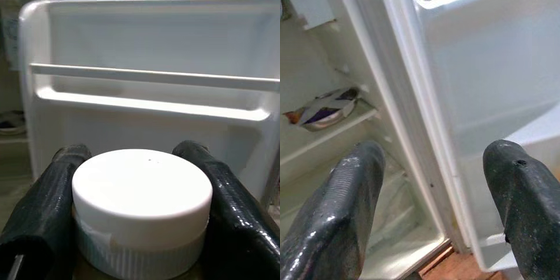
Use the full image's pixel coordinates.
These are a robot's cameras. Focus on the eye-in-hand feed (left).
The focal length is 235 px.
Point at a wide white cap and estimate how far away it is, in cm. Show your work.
Pixel: (142, 193)
Edge pixels: (74, 214), (209, 214)
Apparent span = 209 − 74 = 135 px
Real span ≈ 3.5 cm
Depth = focal length × real span / apparent span = 235 × 3.5 / 135 = 6.1 cm
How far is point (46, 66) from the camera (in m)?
0.344
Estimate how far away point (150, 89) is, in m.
0.334
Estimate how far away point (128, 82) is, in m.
0.334
